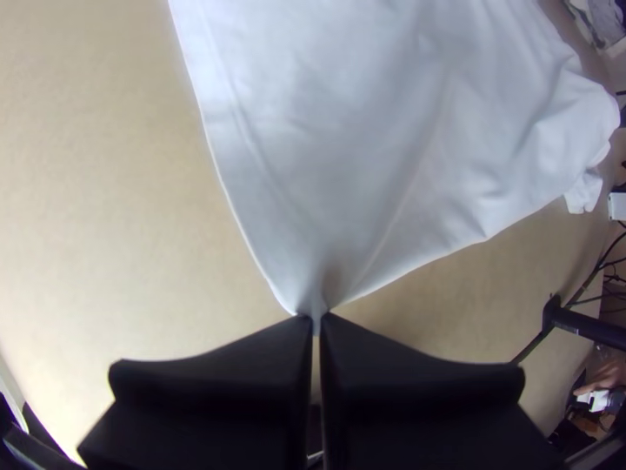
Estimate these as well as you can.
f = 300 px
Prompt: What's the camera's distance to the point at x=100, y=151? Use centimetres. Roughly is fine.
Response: Depth: 17cm.

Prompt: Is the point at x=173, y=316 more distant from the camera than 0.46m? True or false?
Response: False.

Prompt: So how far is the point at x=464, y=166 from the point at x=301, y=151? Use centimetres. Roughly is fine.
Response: Just about 16cm.

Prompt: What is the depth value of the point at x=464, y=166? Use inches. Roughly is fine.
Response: Estimated at 10in.

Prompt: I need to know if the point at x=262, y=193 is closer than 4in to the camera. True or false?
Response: False.

